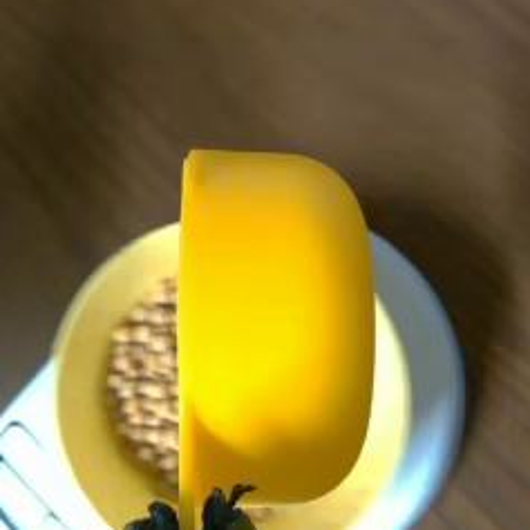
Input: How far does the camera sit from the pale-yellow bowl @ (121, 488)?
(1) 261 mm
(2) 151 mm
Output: (1) 261 mm
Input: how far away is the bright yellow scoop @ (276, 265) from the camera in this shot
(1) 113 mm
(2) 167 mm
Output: (1) 113 mm
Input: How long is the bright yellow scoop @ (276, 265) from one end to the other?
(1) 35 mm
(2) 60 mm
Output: (2) 60 mm
